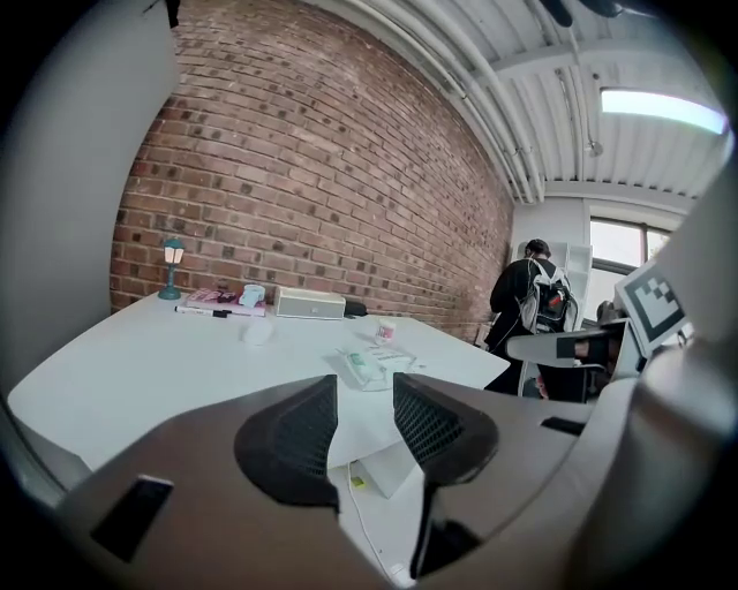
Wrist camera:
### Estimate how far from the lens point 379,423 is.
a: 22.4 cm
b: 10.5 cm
a

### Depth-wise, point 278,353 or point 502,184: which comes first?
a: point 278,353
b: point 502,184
a

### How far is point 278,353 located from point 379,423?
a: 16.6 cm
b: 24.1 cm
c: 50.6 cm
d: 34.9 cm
b

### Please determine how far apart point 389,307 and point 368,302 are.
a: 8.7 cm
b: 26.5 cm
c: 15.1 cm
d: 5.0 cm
c

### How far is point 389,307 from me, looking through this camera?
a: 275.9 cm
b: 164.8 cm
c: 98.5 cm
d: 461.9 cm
c

